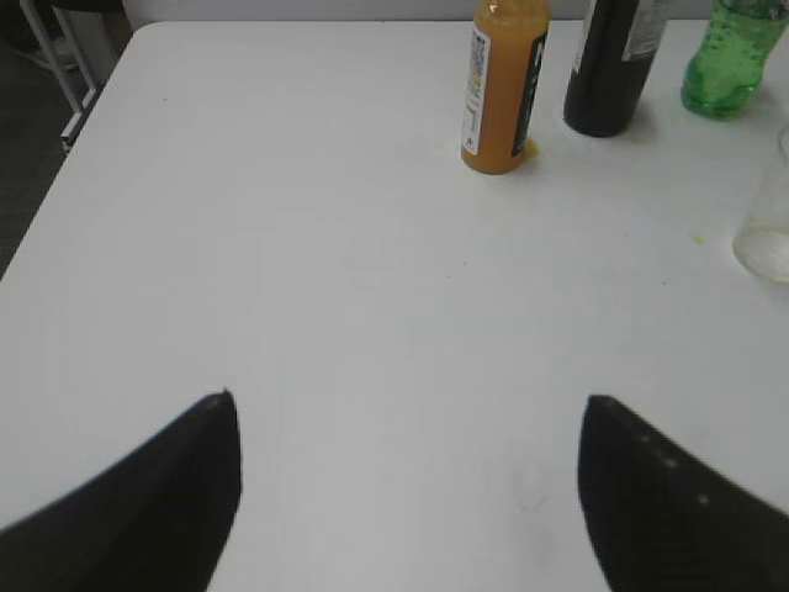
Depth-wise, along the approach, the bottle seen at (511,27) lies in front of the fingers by 30.7 cm.
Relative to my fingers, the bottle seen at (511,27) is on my right.
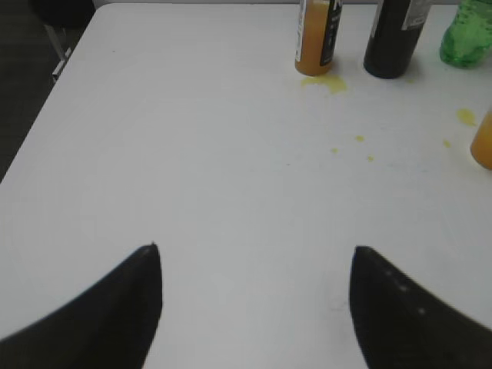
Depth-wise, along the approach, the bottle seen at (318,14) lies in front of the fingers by 34.7 cm.
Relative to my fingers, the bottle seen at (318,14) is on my right.
